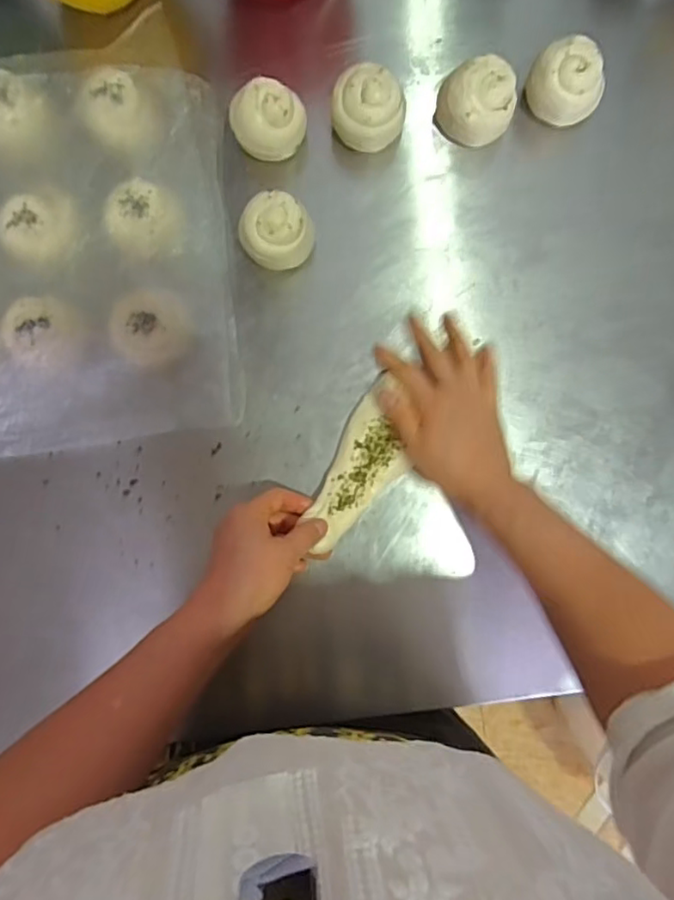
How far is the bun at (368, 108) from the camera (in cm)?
50.9
